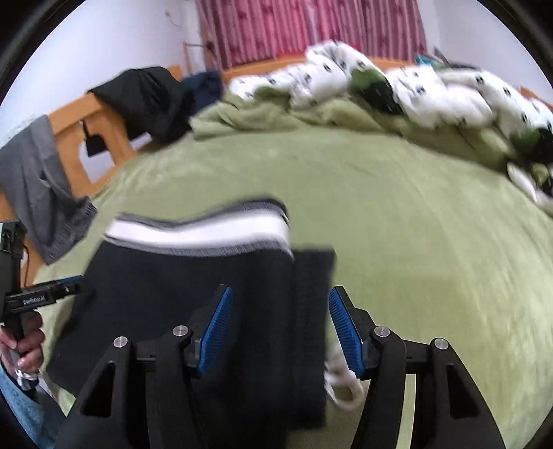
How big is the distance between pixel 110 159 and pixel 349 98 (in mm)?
909

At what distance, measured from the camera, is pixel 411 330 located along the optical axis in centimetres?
16.3

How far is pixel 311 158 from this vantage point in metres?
0.44

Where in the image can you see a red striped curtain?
(311, 31)

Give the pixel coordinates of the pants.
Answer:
[207,276]

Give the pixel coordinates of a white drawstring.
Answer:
[342, 383]

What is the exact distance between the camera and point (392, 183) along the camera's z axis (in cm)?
34.0

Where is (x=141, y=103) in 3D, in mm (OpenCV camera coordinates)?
(-547, -520, 588)

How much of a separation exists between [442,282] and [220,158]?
0.56m

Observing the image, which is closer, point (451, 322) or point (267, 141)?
point (451, 322)

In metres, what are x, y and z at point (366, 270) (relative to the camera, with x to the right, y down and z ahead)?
(0.097, 0.039, 0.224)

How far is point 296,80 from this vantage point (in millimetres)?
538

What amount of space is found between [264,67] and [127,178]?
743 mm

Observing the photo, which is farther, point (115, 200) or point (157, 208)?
point (115, 200)

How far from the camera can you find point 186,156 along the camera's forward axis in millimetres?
618

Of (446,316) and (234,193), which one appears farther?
(234,193)

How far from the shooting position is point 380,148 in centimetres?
45.1

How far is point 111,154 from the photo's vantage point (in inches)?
24.08

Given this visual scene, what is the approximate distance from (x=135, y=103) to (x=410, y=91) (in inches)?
36.75

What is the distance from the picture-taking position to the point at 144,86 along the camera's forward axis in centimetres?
57.5
